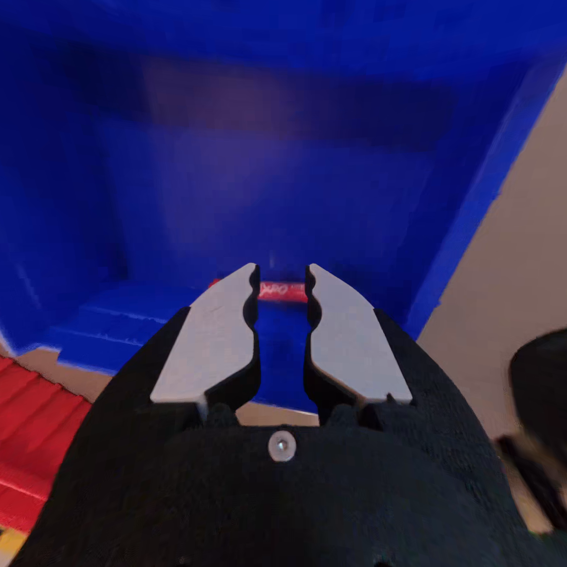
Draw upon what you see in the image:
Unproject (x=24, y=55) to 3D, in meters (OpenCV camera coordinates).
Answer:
(-0.155, -0.136, 0.142)

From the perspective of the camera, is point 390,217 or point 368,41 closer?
point 368,41

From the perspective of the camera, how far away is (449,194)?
0.145 metres

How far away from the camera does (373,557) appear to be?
0.037 m

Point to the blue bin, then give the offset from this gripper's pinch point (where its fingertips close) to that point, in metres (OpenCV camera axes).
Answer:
[276, 153], offset (-0.005, -0.087, 0.031)

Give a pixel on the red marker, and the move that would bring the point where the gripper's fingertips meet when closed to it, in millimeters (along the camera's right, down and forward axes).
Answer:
(280,291), offset (-2, 16, 68)

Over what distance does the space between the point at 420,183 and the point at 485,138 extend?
0.162 ft

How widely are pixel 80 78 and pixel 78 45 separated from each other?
0.018m

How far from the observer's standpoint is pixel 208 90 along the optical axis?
0.532 ft

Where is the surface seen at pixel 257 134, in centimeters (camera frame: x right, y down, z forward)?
(-1.9, -10.7, 17.1)

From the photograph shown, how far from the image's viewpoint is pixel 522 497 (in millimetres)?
364

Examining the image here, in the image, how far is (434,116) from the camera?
0.153 metres

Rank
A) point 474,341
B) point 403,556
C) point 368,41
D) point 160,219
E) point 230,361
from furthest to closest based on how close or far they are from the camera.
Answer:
point 474,341, point 160,219, point 368,41, point 230,361, point 403,556

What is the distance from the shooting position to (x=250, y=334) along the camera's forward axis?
8.2cm

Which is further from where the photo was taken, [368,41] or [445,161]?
[445,161]

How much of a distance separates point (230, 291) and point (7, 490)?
0.591 m

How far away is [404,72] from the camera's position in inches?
5.31

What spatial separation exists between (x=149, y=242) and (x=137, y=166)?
0.212 ft

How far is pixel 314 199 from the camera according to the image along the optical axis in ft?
0.617
